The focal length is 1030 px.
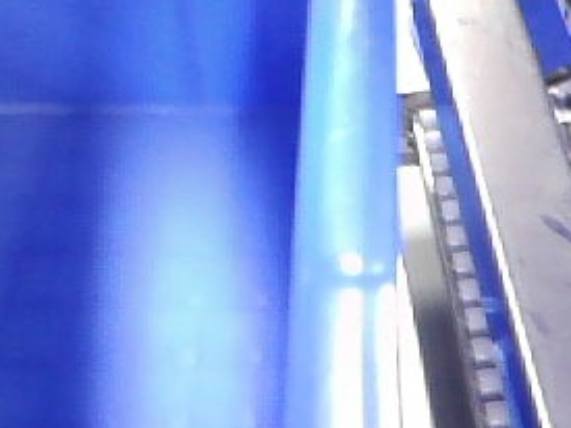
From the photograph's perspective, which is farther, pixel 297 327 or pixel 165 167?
pixel 165 167

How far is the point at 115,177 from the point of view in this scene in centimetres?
35.3

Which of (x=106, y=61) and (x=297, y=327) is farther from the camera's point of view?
(x=106, y=61)

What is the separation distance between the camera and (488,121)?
1.335ft

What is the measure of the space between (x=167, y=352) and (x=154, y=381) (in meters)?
0.01

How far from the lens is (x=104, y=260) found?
1.102 feet

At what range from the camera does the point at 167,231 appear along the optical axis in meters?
0.34

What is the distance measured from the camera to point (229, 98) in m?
0.37

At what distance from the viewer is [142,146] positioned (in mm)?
361

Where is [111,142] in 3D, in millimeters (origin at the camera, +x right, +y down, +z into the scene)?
(-61, -25, 362)

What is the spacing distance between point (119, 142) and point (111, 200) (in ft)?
0.08

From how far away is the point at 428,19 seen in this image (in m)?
0.45

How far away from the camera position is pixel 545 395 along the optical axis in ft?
1.07

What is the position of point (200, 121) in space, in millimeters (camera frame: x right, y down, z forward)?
(-30, -33, 367)

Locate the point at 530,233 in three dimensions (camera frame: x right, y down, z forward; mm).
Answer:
(90, 7, 373)

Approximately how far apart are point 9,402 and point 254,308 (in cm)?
7.9

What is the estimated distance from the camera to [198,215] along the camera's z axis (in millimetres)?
345

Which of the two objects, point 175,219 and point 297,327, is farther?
point 175,219

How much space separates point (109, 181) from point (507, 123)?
0.16m

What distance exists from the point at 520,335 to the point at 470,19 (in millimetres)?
169

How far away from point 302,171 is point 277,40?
201 mm
